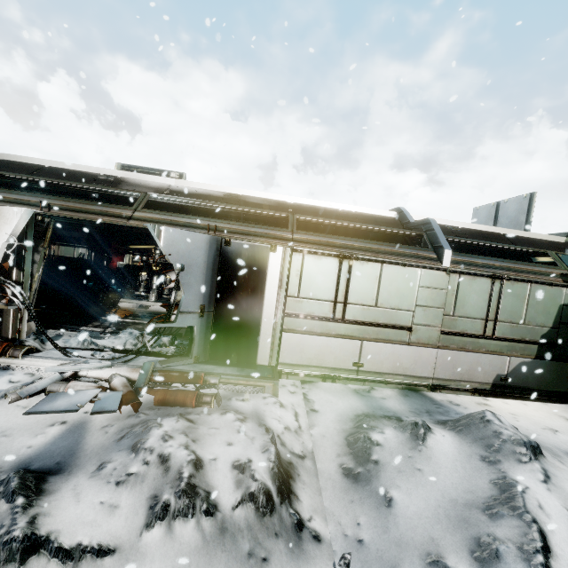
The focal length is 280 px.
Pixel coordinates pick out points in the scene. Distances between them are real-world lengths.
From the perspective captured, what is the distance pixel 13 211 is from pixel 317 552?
7.02m

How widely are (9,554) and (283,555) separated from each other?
7.63ft

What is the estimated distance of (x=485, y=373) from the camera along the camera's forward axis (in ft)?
21.9

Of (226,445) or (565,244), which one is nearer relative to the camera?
(226,445)

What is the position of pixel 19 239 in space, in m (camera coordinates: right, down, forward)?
(-5.37, -0.91, 5.78)

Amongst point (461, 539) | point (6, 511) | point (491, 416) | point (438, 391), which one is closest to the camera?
point (6, 511)

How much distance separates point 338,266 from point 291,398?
2.90m

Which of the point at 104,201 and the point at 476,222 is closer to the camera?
the point at 104,201

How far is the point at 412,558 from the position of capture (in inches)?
117

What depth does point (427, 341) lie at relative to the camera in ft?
21.3

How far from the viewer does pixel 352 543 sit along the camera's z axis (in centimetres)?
320

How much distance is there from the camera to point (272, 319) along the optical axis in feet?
20.8

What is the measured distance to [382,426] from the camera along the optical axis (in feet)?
15.3

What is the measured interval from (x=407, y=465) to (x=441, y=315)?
3.62m

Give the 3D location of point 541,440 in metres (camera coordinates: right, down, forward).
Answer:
(4.57, 2.78, 5.04)

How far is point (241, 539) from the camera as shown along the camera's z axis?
280cm

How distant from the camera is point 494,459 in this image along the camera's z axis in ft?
13.0

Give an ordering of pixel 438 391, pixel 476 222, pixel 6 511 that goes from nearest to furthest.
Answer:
pixel 6 511 → pixel 438 391 → pixel 476 222

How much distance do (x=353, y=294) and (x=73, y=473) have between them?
5321 millimetres

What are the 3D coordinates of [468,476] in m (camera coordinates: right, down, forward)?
(2.46, 2.56, 3.79)

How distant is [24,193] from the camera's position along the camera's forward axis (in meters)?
6.25

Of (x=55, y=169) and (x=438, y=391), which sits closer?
(x=438, y=391)

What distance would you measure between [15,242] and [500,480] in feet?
28.4
